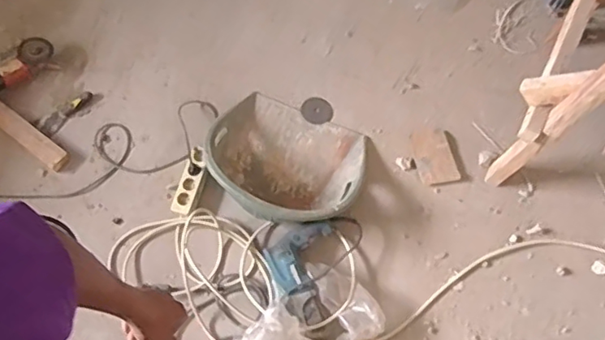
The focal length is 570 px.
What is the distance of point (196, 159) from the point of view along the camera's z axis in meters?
1.562

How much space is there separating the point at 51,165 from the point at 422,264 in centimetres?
107.1

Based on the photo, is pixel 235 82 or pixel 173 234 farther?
pixel 235 82

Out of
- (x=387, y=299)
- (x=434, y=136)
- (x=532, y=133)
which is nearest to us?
(x=532, y=133)

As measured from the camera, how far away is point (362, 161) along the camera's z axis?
1624 millimetres

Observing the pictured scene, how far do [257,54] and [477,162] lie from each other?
717 mm

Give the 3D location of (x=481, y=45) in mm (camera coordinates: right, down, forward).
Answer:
(545, -380, 1803)

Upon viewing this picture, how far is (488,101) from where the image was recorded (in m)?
1.722

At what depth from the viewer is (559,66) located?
4.689 feet

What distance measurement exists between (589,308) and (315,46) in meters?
1.050

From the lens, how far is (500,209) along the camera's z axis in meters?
1.614

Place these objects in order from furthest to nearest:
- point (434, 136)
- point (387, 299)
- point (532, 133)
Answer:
1. point (434, 136)
2. point (387, 299)
3. point (532, 133)

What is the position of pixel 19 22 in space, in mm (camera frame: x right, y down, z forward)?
(-896, -467, 1735)

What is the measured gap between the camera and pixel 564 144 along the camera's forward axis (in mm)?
1650

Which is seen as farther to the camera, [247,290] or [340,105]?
[340,105]

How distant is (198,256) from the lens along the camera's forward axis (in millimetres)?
1471

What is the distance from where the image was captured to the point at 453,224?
1597 mm

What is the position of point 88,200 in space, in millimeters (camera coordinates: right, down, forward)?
(-608, 88, 1556)

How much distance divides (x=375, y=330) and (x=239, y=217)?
0.480m

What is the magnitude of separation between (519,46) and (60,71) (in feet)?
4.581

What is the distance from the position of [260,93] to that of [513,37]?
2.631 ft

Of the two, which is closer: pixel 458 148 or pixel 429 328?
pixel 429 328

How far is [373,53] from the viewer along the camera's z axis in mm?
1753
